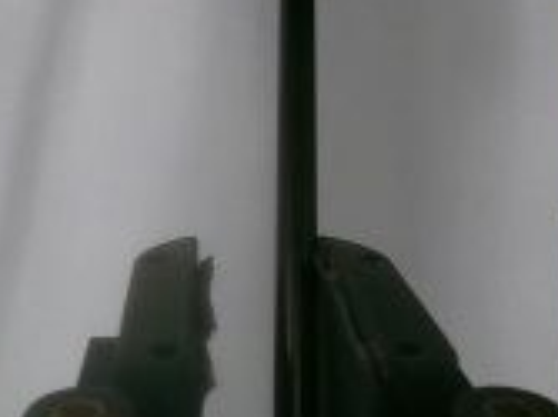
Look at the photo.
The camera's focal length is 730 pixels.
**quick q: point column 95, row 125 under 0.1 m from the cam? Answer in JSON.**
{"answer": false}

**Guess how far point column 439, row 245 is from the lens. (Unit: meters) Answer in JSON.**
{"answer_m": 0.196}

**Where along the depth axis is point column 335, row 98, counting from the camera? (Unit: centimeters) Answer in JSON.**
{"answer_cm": 19.9}

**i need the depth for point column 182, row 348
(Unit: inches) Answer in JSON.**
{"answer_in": 3.2}

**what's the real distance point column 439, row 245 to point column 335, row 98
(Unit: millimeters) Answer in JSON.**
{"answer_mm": 47}

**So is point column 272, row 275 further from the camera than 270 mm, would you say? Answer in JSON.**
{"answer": false}

